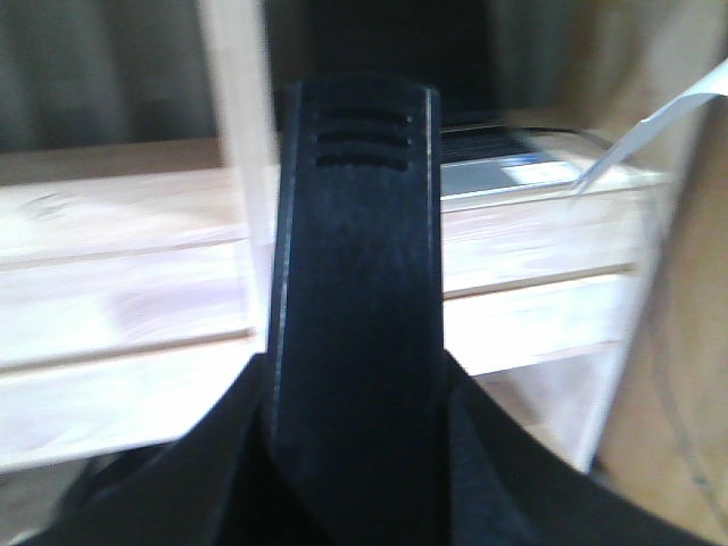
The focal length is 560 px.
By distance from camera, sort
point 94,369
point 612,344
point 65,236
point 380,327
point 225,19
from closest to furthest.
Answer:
1. point 380,327
2. point 225,19
3. point 65,236
4. point 94,369
5. point 612,344

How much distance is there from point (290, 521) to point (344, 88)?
80 millimetres

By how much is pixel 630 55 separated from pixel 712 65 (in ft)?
0.55

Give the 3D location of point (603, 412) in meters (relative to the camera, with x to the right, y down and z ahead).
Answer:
(0.496, 0.321, 1.103)

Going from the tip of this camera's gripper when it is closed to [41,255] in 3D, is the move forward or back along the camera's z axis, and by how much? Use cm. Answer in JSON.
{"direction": "forward", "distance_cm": 51.1}

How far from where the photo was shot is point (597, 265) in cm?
87.2

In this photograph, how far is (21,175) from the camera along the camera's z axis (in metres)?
0.78

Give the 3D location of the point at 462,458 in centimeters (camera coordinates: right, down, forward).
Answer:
(1.9, 3.6, 9.5)

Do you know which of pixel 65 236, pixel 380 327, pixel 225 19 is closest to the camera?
pixel 380 327

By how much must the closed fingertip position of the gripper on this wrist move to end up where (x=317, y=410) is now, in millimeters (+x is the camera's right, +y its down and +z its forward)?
(-6, -2, -24)

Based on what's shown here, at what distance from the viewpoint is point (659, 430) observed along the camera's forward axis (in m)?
1.07

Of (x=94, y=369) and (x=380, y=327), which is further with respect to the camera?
(x=94, y=369)

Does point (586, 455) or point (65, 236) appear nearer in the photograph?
point (65, 236)

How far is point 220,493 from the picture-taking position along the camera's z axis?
0.231 ft

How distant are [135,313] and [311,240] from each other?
65.0cm

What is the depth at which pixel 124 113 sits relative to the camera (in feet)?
3.04

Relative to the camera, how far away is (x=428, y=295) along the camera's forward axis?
0.10 metres

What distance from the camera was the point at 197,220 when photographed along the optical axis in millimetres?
680

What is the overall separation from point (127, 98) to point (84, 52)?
88 millimetres

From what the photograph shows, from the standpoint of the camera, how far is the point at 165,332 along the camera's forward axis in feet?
2.37

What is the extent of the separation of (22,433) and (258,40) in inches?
23.88

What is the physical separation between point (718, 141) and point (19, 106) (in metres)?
1.02

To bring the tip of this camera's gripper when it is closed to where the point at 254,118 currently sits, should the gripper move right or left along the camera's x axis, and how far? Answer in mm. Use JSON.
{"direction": "left", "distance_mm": 102}

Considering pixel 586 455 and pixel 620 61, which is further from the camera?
pixel 586 455

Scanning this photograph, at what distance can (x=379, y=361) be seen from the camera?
0.10m

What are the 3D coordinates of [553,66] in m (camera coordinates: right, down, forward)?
(0.385, -0.342, 1.066)

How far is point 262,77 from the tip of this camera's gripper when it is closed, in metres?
0.52
